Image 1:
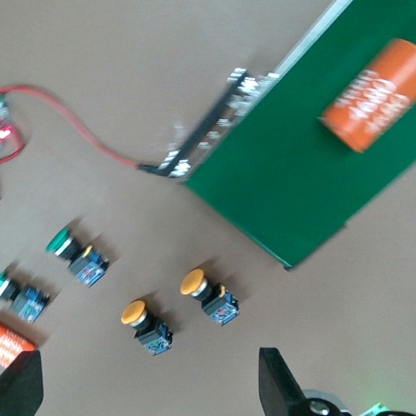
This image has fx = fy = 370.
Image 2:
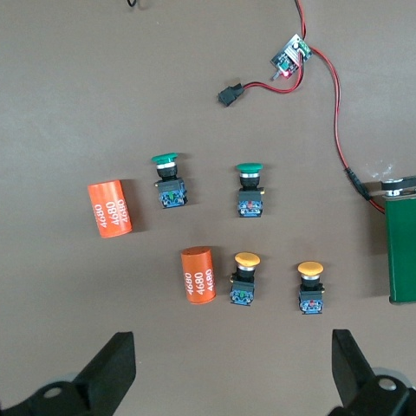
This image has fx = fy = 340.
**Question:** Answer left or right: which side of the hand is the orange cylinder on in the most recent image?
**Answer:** Left

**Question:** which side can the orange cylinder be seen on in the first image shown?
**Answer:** Right

